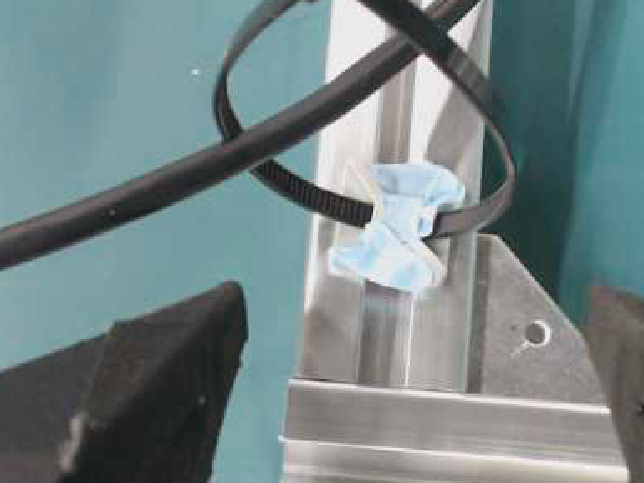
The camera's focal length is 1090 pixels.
### Next: pixel (x=151, y=55) or pixel (x=429, y=421), which is closer to the camera? Return JSON.
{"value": "pixel (x=429, y=421)"}

### Please tell me the depth of pixel (x=132, y=92) as seen from the camera. (Unit: centimeters) Return JSON.
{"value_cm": 23.4}

### How much distance separates the camera from pixel (x=193, y=44) (centimeters)? Return JSON.
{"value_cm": 23.7}

### How far does pixel (x=311, y=248) lie from the point of view of this shot (centimeters)? Return JSON.
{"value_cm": 19.2}

### For the log: distance between pixel (x=151, y=55) and pixel (x=311, y=248) (centimeters)? Return JSON.
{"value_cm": 6.9}

### How far off is pixel (x=502, y=430) from whoever took this picture (centimeters)? Return JSON.
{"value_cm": 18.3}

### Say whether pixel (x=500, y=84) is located less than 40 cm from the camera that shot this. Return JSON.
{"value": true}

